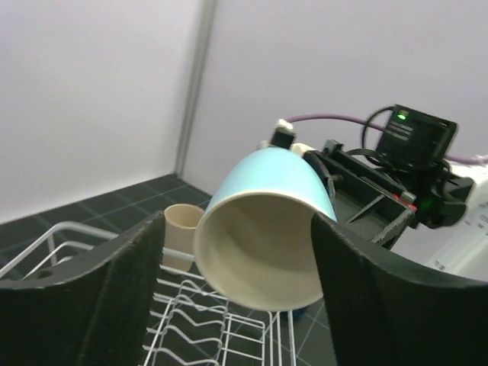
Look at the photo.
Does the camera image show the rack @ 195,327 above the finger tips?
No.

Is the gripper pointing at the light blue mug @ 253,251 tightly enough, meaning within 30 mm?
no

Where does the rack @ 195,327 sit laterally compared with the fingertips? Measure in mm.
Just about 81 mm to the left.

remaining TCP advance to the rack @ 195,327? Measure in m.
0.059 m more.

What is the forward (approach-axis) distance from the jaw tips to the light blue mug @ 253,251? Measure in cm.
1.2 cm in the pointing direction.

